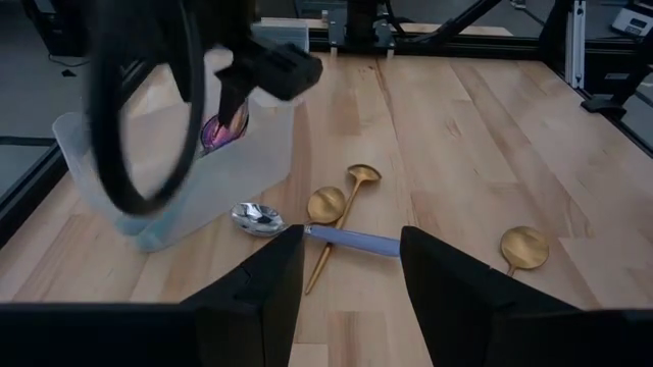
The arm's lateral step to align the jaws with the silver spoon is 8 centimeters to the left.
